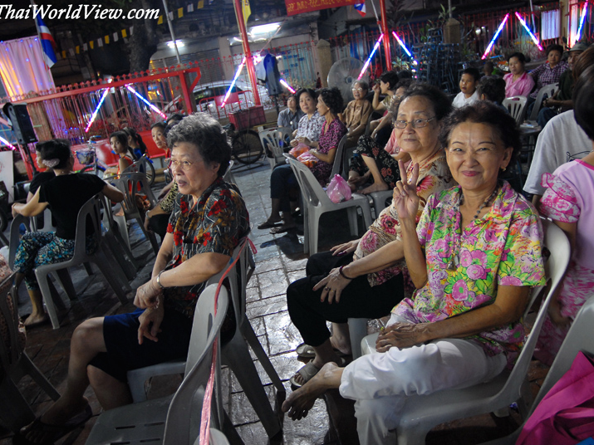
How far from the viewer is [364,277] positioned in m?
1.91

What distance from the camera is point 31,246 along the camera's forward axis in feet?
10.7

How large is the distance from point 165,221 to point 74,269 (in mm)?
1549

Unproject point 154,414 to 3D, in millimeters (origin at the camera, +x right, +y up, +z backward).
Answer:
(-521, -701, -1478)

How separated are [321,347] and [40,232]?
107 inches

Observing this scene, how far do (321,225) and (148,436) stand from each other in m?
3.19

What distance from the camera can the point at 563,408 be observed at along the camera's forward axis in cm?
101

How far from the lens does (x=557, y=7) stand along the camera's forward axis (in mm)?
14443

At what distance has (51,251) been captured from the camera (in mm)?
3196

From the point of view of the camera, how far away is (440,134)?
1.66m

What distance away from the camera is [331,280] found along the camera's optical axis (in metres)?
1.87

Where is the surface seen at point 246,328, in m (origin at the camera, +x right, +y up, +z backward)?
(-0.25, -0.53, -2.02)

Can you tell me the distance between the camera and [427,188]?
1.93m

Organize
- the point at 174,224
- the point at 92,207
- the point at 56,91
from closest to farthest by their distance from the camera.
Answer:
the point at 174,224 < the point at 92,207 < the point at 56,91

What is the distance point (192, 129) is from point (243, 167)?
271 inches

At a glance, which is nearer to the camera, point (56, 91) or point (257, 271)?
point (257, 271)

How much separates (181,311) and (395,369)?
105 centimetres

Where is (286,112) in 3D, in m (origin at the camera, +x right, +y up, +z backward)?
(-0.18, 1.82, -6.70)

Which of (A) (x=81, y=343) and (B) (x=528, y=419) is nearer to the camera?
(B) (x=528, y=419)

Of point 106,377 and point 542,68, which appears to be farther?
point 542,68

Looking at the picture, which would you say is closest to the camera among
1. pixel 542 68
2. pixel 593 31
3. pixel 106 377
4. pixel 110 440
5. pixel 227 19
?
pixel 110 440

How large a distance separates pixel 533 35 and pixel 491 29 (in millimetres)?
1596

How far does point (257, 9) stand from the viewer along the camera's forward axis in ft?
58.4
